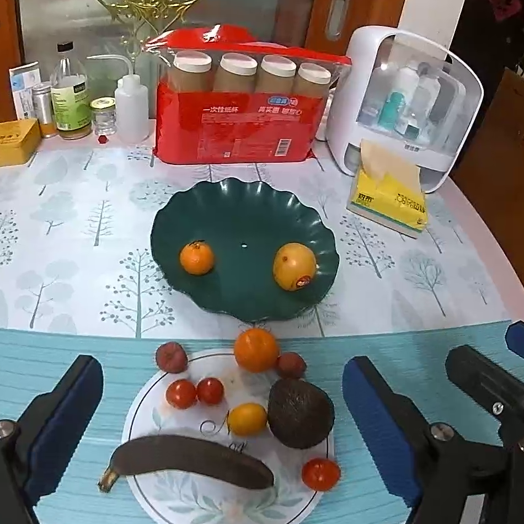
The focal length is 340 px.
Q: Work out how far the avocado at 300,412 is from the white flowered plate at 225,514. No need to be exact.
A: 12 centimeters
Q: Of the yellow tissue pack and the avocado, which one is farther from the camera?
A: The yellow tissue pack
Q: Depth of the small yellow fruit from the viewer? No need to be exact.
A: 28 centimeters
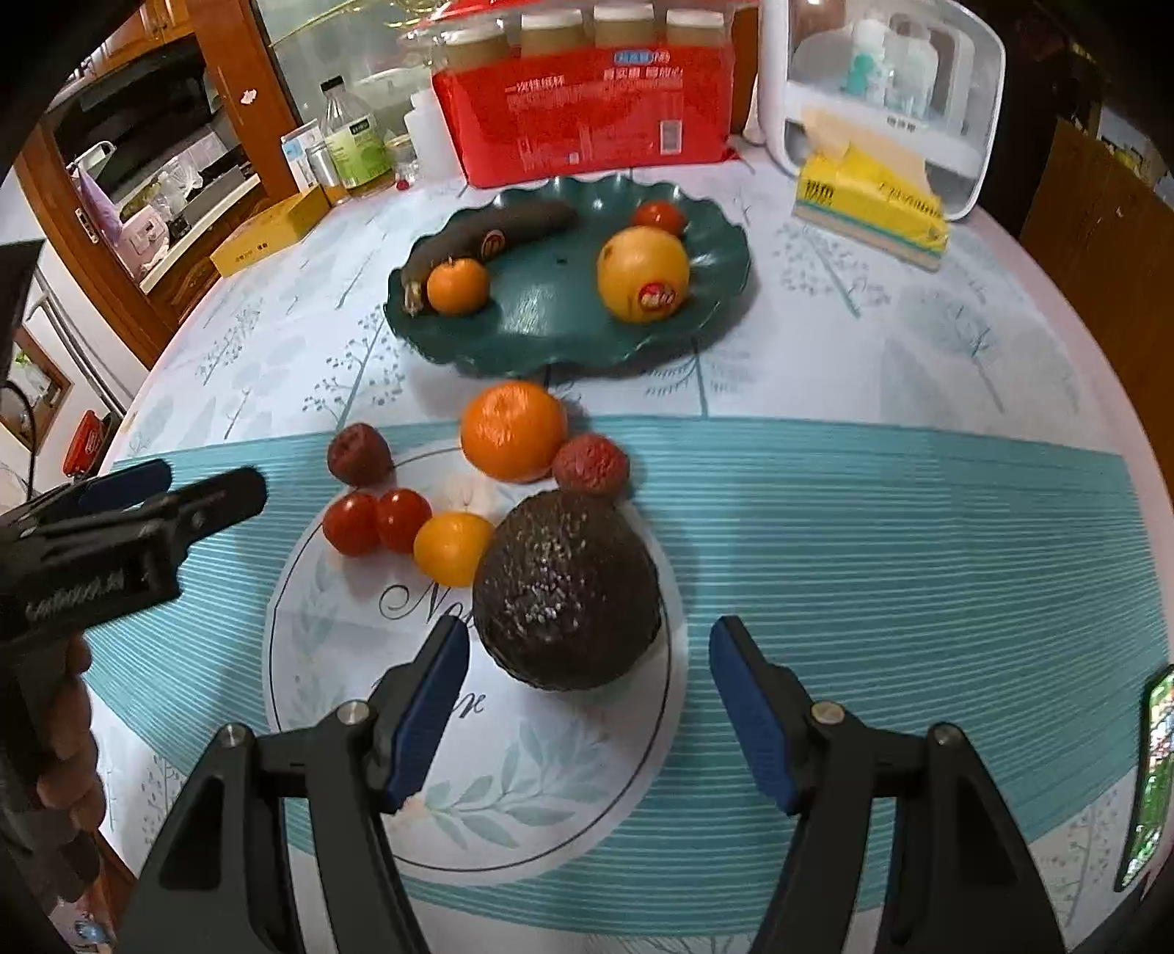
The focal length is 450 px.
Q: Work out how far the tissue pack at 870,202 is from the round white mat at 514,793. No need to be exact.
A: 44 centimeters
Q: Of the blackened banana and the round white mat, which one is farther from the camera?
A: The blackened banana
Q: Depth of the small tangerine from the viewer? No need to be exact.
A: 24 centimeters
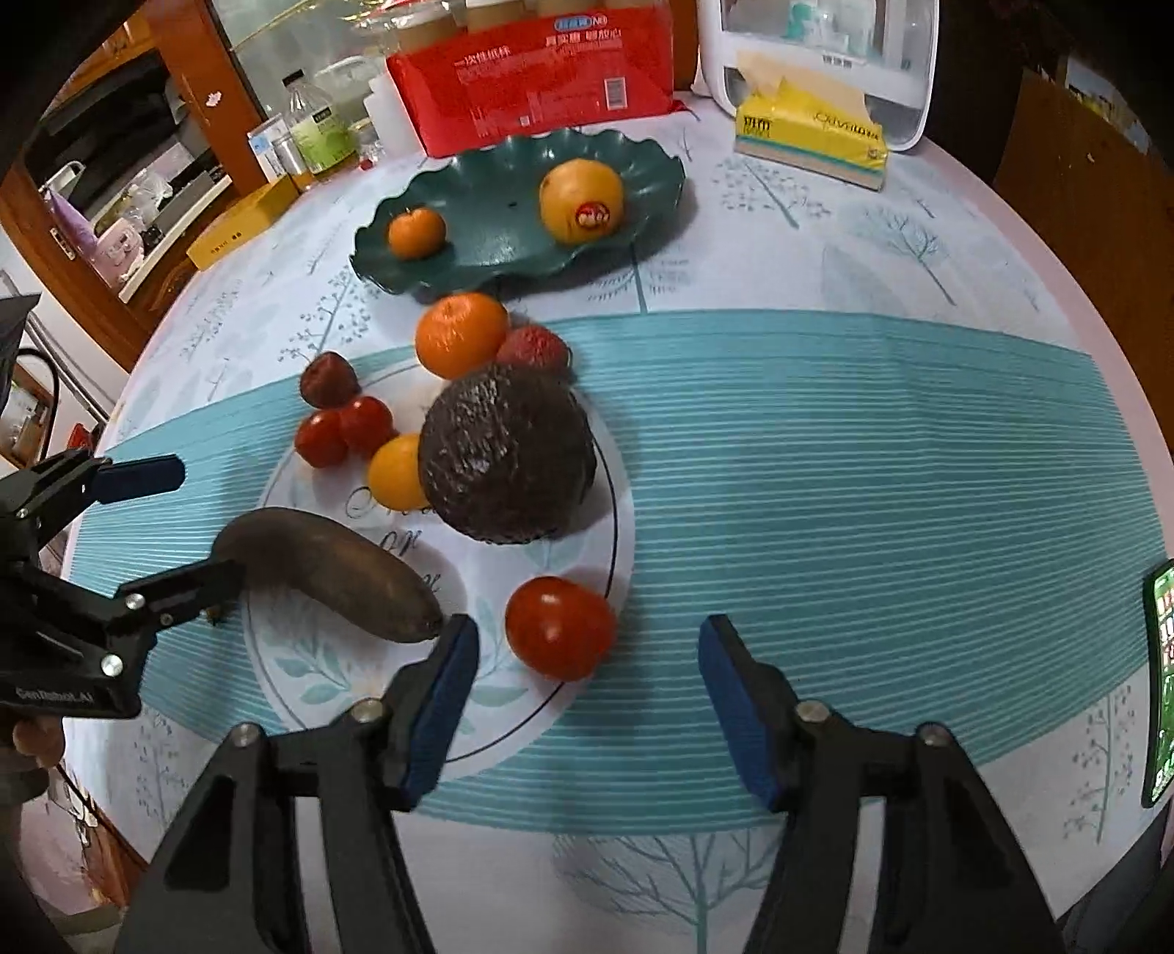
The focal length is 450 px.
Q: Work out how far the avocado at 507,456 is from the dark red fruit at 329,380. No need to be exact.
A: 14 centimeters
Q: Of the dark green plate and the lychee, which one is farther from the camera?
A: The dark green plate
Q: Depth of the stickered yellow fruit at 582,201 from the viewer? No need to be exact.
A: 20 centimeters
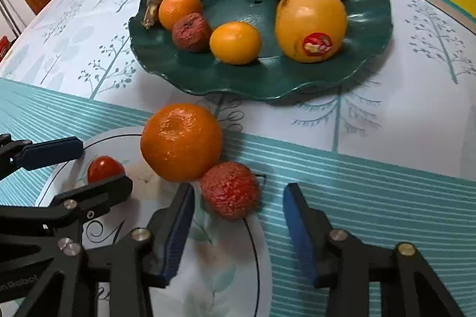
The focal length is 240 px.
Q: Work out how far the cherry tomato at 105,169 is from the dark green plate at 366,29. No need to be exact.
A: 21 centimeters
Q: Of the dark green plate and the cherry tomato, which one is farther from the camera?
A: The dark green plate
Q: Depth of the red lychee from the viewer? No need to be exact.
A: 11 centimeters
